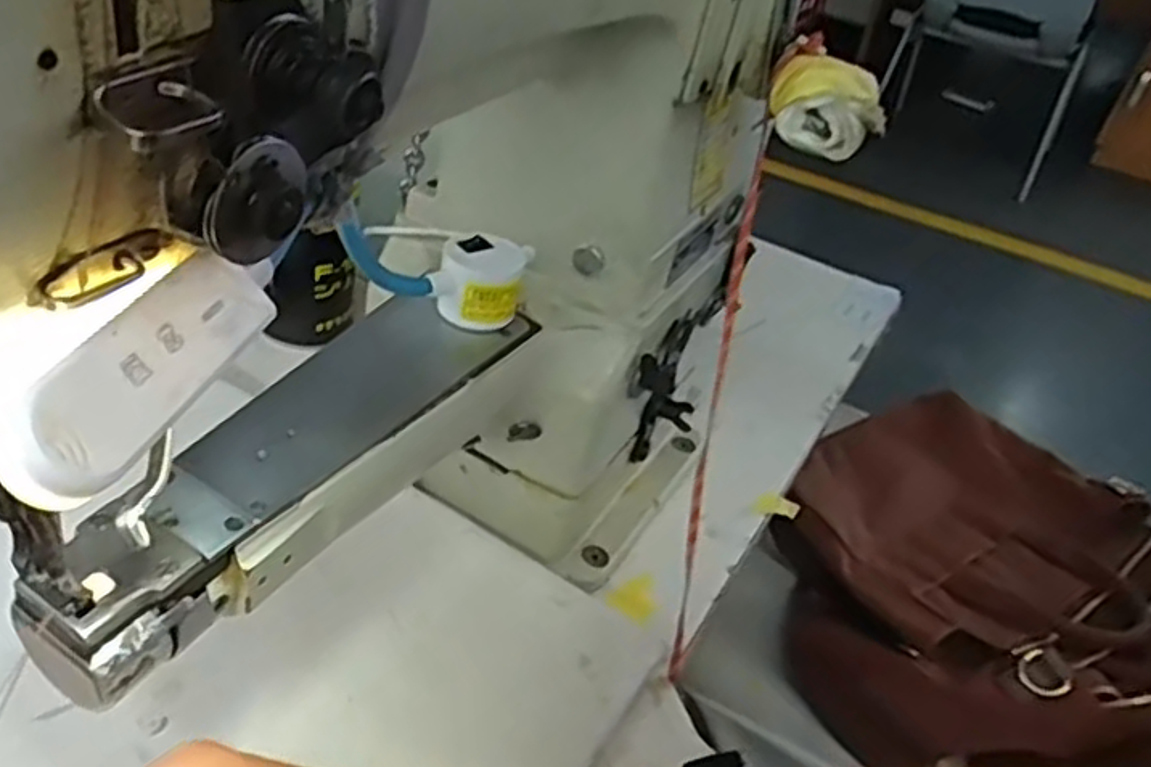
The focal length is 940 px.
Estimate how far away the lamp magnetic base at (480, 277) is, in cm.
42.1
